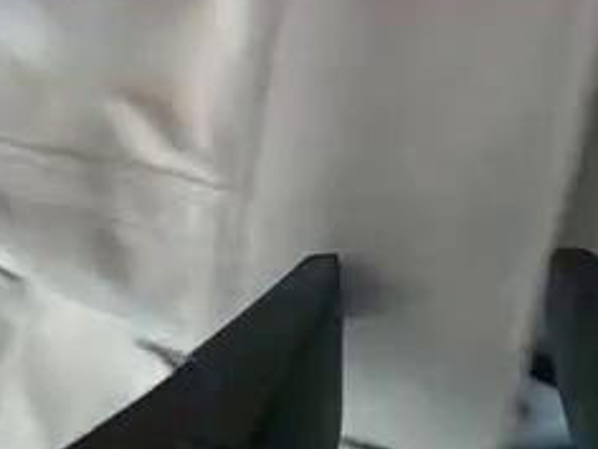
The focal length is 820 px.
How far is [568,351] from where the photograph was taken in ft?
0.326

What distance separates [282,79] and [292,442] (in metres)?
0.058

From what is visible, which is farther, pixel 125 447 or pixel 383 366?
pixel 383 366

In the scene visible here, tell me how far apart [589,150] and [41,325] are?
0.101 metres

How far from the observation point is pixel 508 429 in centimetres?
11.9

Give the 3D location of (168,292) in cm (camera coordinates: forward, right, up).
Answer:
(13.2, -2.0, -1.0)

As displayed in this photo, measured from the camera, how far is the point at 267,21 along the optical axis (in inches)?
4.43

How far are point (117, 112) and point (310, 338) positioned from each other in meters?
0.067

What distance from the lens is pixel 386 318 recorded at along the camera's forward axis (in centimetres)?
11.7

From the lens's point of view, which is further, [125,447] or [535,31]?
[535,31]

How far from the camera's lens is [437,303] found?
0.115m

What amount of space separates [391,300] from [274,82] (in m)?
0.035

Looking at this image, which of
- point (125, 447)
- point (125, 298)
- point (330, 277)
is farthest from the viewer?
point (125, 298)

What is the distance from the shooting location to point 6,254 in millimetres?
144

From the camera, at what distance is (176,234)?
5.10 inches

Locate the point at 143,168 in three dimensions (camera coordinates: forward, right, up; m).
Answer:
(0.131, -0.024, 0.009)

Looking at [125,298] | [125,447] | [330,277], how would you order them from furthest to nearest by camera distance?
[125,298]
[330,277]
[125,447]

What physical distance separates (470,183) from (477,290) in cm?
1.5

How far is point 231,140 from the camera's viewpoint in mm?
120

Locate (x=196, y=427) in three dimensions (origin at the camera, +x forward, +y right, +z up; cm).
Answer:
(6.3, -0.7, -1.5)

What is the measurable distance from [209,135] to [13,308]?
0.058 m

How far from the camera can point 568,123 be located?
102 mm
